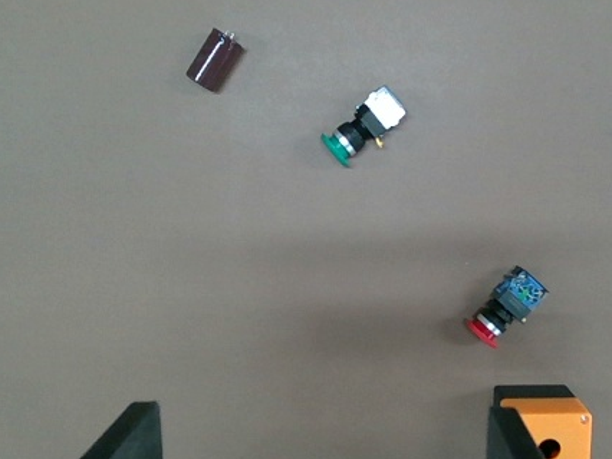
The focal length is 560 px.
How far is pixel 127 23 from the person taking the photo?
540 mm

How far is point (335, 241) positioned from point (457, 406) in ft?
0.70

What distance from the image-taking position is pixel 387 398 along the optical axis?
56.9cm

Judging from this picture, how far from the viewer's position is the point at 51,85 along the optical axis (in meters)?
0.56

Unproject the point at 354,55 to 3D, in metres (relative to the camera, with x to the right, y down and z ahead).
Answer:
(0.046, -0.165, 0.519)

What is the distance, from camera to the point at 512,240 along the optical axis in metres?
0.53

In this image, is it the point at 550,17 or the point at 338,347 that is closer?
the point at 550,17

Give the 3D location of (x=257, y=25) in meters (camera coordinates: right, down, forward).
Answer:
(-0.045, -0.193, 0.526)

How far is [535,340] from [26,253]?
519mm

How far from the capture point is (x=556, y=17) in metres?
0.49

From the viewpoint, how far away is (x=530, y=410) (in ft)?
1.63

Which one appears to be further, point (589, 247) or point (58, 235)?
point (58, 235)

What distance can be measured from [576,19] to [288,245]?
350 mm

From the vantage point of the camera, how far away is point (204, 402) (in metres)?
0.59

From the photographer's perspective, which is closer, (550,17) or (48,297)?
(550,17)

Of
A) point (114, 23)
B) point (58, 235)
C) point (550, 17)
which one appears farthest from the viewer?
point (58, 235)

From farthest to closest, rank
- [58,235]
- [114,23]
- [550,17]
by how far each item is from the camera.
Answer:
[58,235]
[114,23]
[550,17]

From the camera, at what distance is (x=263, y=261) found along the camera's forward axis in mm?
561

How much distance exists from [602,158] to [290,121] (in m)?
0.30

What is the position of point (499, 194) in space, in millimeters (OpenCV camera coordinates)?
(188, -34, 523)

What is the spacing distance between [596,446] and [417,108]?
0.40 metres

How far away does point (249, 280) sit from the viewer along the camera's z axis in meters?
0.57

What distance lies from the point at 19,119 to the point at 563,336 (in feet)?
1.90
